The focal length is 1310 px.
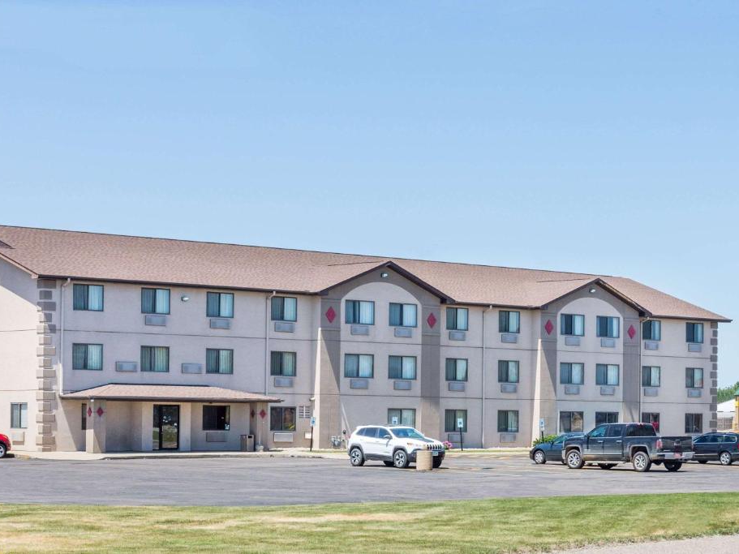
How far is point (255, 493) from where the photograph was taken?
3162 centimetres

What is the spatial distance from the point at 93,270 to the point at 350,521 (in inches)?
1614

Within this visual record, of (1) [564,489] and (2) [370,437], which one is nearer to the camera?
(1) [564,489]

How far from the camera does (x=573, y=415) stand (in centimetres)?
7716

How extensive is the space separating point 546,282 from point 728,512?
5404cm

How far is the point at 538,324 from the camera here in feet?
250

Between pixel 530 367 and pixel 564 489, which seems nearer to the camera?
pixel 564 489

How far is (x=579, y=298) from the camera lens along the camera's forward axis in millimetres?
77780

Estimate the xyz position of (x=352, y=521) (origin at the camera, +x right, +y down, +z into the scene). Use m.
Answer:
(-0.31, 4.46, 23.88)

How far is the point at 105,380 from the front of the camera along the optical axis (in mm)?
62068

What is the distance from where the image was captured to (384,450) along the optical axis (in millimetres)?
49747

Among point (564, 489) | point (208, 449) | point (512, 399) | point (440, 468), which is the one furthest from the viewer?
point (512, 399)

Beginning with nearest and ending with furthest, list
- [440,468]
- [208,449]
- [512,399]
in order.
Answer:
[440,468] < [208,449] < [512,399]

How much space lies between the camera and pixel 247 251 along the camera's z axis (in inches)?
2844

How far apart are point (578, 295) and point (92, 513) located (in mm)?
56009

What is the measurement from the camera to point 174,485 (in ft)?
113

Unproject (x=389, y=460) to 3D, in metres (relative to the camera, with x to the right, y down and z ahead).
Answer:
(0.77, 6.96, 49.62)

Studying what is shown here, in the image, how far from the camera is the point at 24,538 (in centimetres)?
2035

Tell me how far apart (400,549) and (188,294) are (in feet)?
152

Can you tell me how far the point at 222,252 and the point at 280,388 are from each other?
861 cm

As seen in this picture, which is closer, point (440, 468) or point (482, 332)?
point (440, 468)

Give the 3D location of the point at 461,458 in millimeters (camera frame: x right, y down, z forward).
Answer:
(4115, 8084, 58126)

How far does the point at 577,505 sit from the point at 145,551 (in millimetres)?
11069
